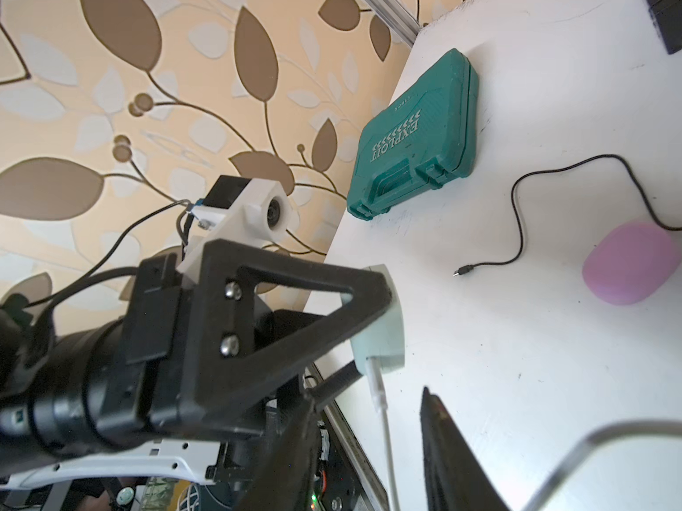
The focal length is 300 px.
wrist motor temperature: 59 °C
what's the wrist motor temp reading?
The wrist motor is at 59 °C.
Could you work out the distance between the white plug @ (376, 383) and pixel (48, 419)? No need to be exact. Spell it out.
fifteen centimetres
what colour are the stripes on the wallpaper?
The wallpaper isn't striped, it has a leaf pattern.
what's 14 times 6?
14 times 6 is 84.
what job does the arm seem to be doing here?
Handling a pale object with a cable
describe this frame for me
A black robot gripper is over a white table with a teal hard case, a black cable and a rounded pink object on it.
